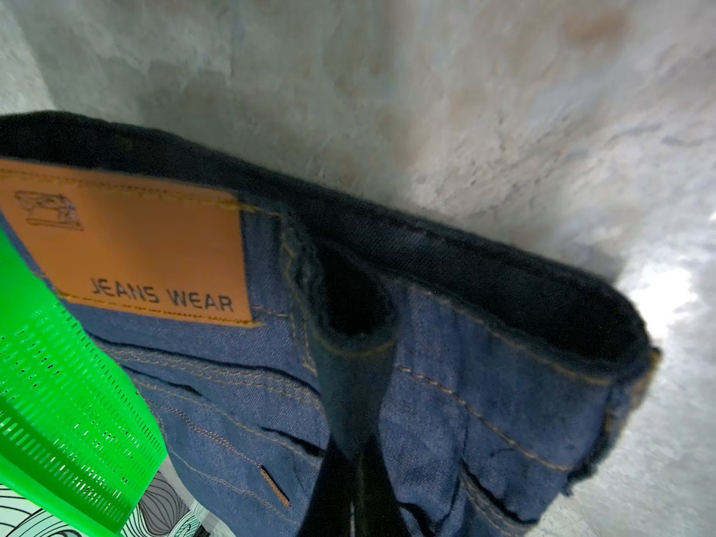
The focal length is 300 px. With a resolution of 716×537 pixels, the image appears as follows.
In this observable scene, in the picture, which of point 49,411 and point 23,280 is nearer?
point 23,280

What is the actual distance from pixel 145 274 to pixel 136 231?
17 millimetres

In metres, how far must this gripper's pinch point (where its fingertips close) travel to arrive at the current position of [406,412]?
0.03

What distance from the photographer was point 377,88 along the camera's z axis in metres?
0.07

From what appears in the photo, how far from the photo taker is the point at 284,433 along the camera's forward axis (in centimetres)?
15.3

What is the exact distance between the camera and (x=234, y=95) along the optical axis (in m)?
0.09

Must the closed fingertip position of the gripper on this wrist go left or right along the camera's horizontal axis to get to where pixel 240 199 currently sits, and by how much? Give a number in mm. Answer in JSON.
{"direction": "left", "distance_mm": 29}

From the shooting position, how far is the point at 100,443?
0.27 meters

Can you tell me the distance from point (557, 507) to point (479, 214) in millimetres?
118

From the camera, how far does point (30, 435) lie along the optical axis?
8.38 inches

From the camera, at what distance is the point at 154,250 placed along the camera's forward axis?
0.09 metres

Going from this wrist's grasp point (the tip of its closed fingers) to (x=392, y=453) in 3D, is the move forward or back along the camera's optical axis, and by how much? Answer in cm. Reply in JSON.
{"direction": "forward", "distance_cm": 3.8}

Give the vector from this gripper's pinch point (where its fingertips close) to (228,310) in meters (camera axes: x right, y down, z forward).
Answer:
(-0.043, -0.035, 0.012)

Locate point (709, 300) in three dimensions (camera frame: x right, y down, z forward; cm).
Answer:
(7.2, 0.6, 6.3)

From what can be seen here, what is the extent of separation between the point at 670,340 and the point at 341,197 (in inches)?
3.33

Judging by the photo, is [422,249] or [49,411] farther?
[49,411]

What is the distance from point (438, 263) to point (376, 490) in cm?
5.2

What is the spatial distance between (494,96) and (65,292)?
0.15 m

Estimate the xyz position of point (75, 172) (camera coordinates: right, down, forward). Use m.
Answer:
(-0.075, -0.024, 0.078)

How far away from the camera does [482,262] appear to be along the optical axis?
0.08 m

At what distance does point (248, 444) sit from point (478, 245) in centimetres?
17.5

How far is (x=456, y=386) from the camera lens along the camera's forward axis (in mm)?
96

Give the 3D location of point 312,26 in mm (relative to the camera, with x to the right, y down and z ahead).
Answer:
(-11, -52, 68)

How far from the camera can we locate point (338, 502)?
0.216 ft

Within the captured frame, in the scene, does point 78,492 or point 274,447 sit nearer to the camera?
point 274,447

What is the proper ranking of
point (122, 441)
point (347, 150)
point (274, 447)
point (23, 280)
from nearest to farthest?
point (347, 150), point (274, 447), point (23, 280), point (122, 441)

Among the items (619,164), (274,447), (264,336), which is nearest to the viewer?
(619,164)
